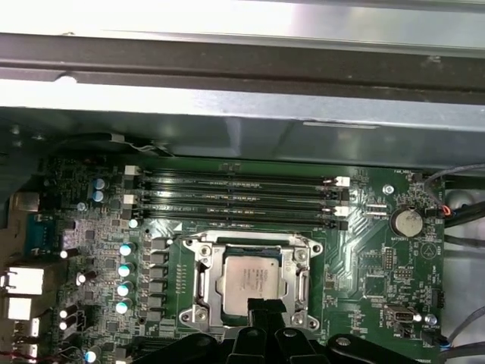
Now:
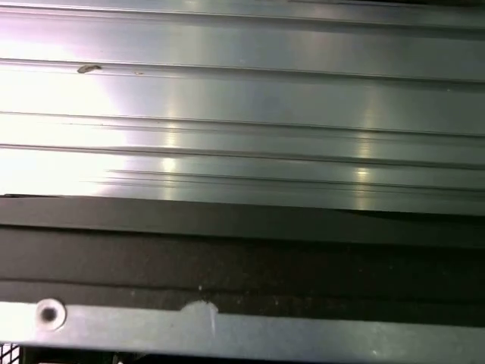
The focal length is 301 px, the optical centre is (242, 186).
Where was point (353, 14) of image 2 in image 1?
out of view
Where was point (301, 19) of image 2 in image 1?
out of view
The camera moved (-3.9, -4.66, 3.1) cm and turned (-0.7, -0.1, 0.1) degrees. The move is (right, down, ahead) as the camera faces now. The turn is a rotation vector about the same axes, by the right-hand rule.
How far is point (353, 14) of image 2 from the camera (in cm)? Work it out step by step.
In image 1: out of view, so can't triangulate
Depth ~ 22.0 cm
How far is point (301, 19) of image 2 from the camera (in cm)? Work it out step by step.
In image 1: out of view, so can't triangulate
Depth ~ 22.2 cm
